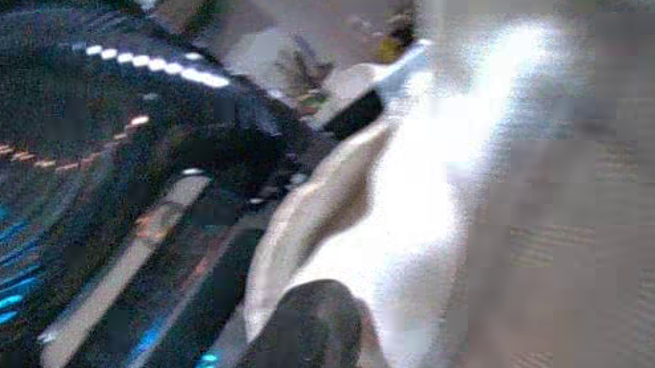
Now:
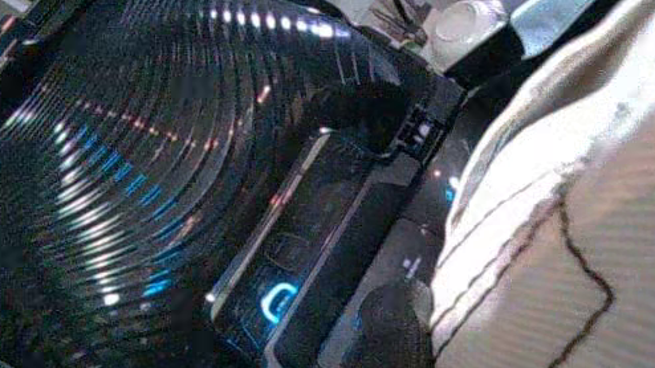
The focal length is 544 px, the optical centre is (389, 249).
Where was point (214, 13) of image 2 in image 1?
[83, 46]
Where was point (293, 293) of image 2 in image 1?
[149, 337]
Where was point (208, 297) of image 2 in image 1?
[44, 337]
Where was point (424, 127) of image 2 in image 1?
[296, 177]
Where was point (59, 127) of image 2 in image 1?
out of view
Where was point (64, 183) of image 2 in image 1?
out of view
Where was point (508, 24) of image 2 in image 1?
[376, 79]
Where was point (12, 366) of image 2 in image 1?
out of view
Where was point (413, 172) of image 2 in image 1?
hidden
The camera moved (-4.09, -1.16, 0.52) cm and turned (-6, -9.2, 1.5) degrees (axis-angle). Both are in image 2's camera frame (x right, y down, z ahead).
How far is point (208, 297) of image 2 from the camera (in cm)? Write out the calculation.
Match in image 1: (44, 337)
Lens distortion: small
Without the rotation = (44, 337) rotated by (6, 9.2, -1.5) degrees = (161, 282)
Shift in x = 161 − 208 = -47 px
Pixels from centre = 161 − 389 = -228 px
Depth = (focal length × move right − pixels from centre × move ahead) / shift = (544 × (-4.09) − (-228) × 0.52) / (-47) = (-2224.96 − (-118.56)) / (-47) = -2106.4 / (-47) = 44.8 cm
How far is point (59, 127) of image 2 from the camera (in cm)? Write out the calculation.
Match in image 1: out of view, so can't triangulate
Estimated depth ≈ 48.1 cm
